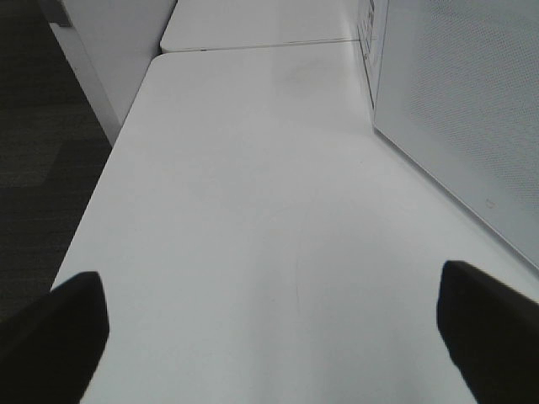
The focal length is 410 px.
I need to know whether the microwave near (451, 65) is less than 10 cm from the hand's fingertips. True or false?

False

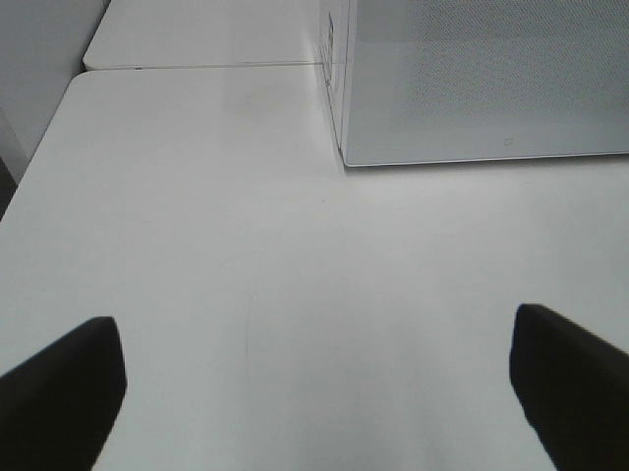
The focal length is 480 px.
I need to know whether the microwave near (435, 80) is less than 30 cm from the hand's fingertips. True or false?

False

